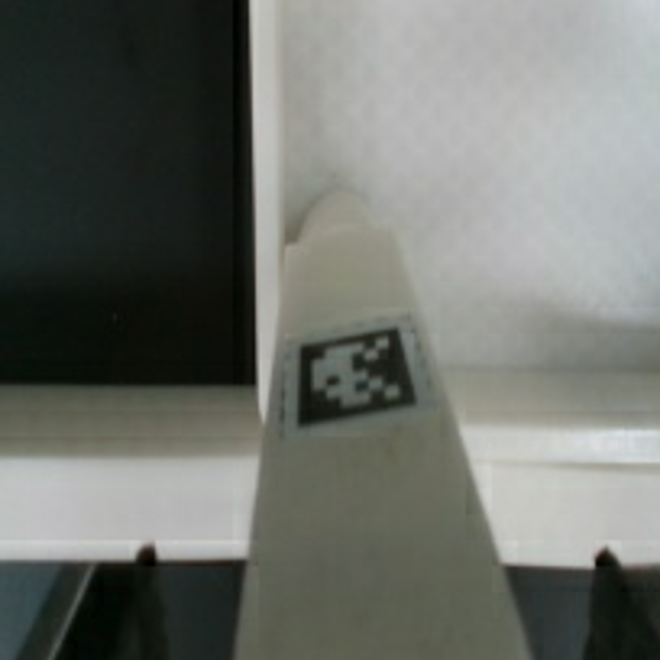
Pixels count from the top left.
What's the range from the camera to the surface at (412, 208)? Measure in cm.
~16.9 centimeters
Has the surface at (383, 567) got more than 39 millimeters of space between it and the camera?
yes
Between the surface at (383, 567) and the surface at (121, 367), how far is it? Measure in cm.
~13.8 centimeters
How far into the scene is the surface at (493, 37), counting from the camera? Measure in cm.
~15.9 centimeters
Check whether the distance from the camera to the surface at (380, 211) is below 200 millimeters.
yes
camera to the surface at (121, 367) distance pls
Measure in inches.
~7.1 inches
